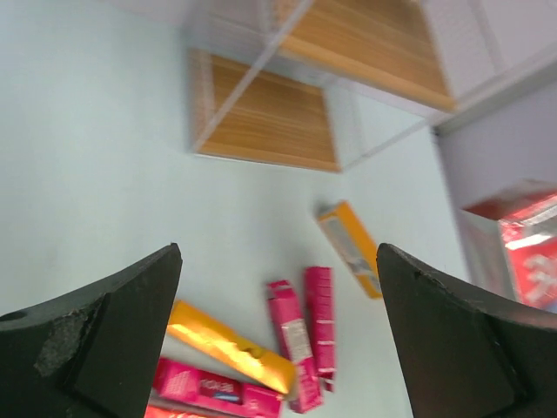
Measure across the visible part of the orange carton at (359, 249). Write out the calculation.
Physical size: about 6.2 cm
Edges: (344, 260), (373, 240)
Size in pixels = sqrt((373 - 344)^2 + (260 - 240)^2) = 35 px
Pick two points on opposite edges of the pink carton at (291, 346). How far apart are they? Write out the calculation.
Physical size: about 3.9 cm
Edges: (281, 349), (308, 343)
Size in pixels = sqrt((308 - 281)^2 + (349 - 343)^2) = 28 px
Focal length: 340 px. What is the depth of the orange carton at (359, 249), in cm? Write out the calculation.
Distance from the camera = focal length * physical size / size in pixels = 340 * 6.2 / 35 = 60.2 cm
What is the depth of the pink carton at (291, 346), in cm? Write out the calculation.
Distance from the camera = focal length * physical size / size in pixels = 340 * 3.9 / 28 = 47.4 cm
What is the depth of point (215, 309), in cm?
46.7
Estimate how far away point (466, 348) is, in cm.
7.9
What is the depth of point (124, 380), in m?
0.097
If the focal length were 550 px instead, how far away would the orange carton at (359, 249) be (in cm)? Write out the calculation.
Distance from the camera = focal length * physical size / size in pixels = 550 * 6.2 / 35 = 97.4 cm
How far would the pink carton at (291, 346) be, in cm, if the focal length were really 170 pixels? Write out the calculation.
Distance from the camera = focal length * physical size / size in pixels = 170 * 3.9 / 28 = 23.7 cm
